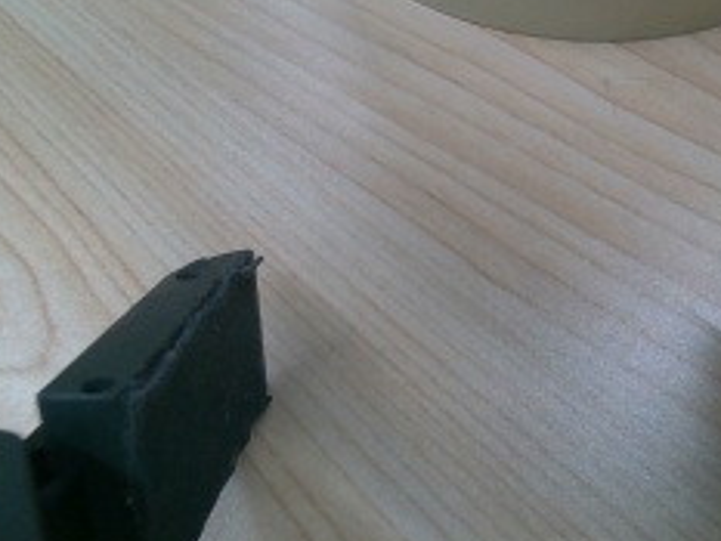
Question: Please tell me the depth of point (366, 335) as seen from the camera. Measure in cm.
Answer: 10.8 centimetres

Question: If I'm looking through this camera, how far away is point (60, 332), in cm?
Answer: 11.5 centimetres

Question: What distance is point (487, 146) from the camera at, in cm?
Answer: 12.1 centimetres

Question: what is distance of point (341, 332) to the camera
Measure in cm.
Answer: 10.9 centimetres

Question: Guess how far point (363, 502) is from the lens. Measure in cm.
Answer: 9.7 centimetres

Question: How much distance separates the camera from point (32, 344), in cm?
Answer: 11.5 centimetres

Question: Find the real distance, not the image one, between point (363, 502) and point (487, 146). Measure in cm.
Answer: 6.5 centimetres

